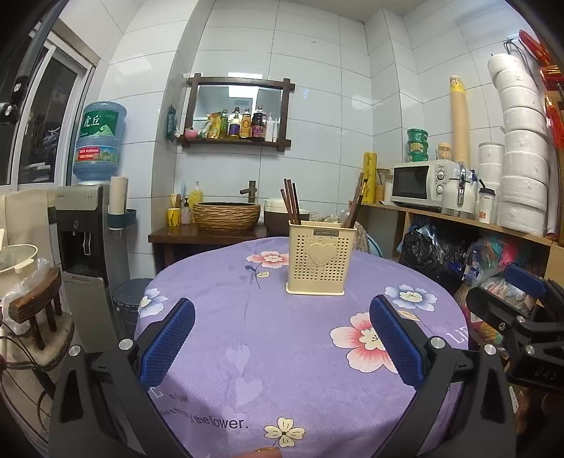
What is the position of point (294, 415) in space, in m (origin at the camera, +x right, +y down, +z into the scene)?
(0.013, 0.189, 0.170)

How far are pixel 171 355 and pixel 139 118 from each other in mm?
1239

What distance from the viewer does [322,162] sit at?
1.501 m

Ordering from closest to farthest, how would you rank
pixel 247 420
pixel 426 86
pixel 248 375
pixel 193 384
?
pixel 247 420 < pixel 193 384 < pixel 248 375 < pixel 426 86

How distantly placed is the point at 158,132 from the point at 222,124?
0.457m

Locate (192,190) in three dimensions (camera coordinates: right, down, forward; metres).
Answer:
(-0.608, -0.312, 1.354)

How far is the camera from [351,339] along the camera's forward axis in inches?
12.10

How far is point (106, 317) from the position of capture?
2.369 ft

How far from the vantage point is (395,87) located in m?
1.154

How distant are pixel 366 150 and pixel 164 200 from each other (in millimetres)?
1507

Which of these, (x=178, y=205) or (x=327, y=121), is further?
(x=327, y=121)

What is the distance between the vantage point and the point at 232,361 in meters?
0.248

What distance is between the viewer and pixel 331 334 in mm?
321

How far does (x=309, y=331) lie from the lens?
330mm

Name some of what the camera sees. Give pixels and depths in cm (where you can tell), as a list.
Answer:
- microwave (420, 183): 98.1 cm
- cream perforated utensil holder (320, 260): 44.6 cm
- wooden stool (35, 310)
- water dispenser (85, 226)
- woven basin (226, 215): 101.7 cm

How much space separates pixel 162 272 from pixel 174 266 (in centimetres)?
5.1

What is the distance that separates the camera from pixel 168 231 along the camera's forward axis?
40.33 inches

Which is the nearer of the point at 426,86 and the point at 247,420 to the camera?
the point at 247,420
